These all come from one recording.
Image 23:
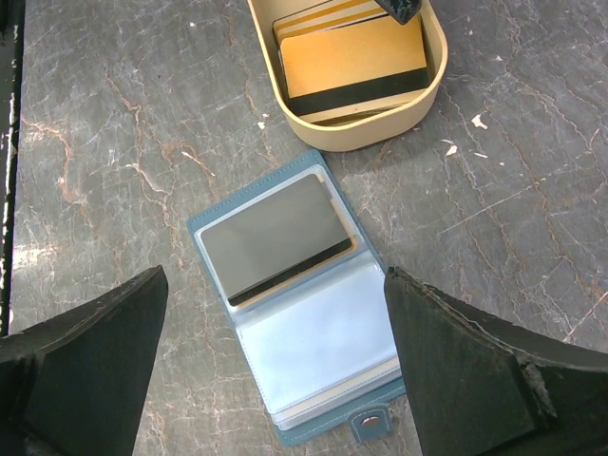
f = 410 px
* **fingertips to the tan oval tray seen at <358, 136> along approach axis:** 12.4 cm
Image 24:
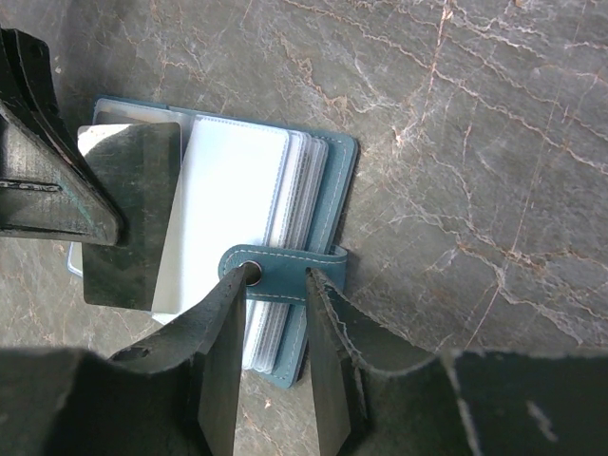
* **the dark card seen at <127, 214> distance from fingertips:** 8.4 cm
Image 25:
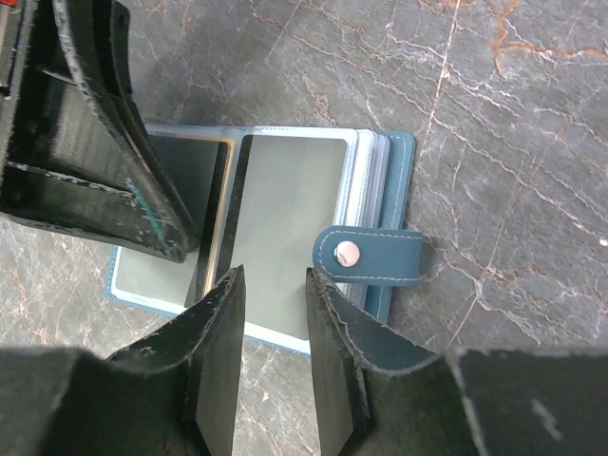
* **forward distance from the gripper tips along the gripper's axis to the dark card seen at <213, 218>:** 4.9 cm
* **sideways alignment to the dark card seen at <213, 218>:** Left: 3.1 cm
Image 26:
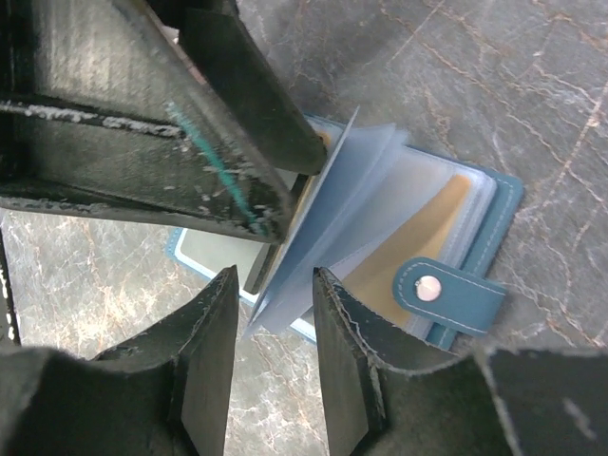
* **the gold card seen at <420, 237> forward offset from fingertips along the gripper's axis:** 2.3 cm
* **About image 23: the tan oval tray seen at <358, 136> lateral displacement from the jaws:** Right: 5.1 cm
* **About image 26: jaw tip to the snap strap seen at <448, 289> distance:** 6.5 cm
